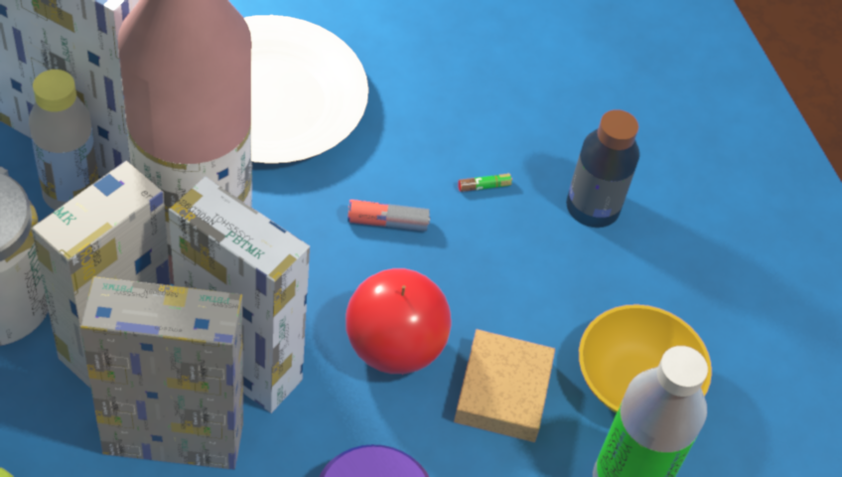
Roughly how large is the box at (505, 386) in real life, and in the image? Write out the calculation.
True size ~ 7.4 cm
Opposite edges: (495, 431), (517, 339)
Size in the image = sqrt((517 - 495)**2 + (431 - 339)**2) = 95 px
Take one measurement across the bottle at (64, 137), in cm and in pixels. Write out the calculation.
True size ~ 4.4 cm
Opposite edges: (33, 143), (92, 133)
Size in the image = sqrt((92 - 33)**2 + (143 - 133)**2) = 60 px
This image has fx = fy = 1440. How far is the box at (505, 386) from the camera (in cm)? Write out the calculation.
Depth = focal length * true size / size in the image = 1440 * 7.4 / 95 = 112.2 cm
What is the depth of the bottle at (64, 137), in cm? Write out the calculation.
Depth = focal length * true size / size in the image = 1440 * 4.4 / 60 = 105.6 cm
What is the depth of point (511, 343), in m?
1.092
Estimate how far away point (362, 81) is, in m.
1.231
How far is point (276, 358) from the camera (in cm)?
100.4
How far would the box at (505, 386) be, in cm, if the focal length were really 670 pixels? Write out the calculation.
Depth = focal length * true size / size in the image = 670 * 7.4 / 95 = 52.2 cm
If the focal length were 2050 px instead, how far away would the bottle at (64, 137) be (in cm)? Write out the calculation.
Depth = focal length * true size / size in the image = 2050 * 4.4 / 60 = 150.3 cm
